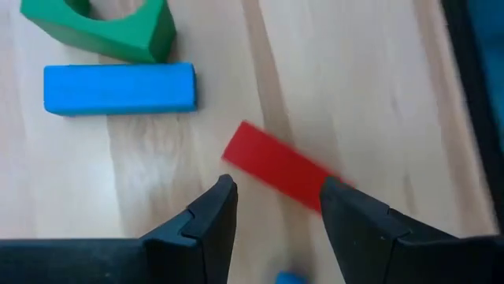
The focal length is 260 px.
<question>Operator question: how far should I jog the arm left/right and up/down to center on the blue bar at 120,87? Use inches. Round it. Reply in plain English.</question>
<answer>For a straight-on approach to the blue bar at 120,87, shift the end effector 3 inches to the left and 1 inch up.</answer>
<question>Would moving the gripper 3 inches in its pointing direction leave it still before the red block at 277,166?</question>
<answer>No</answer>
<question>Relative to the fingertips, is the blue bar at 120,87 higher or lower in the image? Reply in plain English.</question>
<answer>The blue bar at 120,87 is higher in the image.</answer>
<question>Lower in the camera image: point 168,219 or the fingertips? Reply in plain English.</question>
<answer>Point 168,219 is lower in the camera image.</answer>
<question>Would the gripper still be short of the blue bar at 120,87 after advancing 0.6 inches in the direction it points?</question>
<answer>Yes</answer>
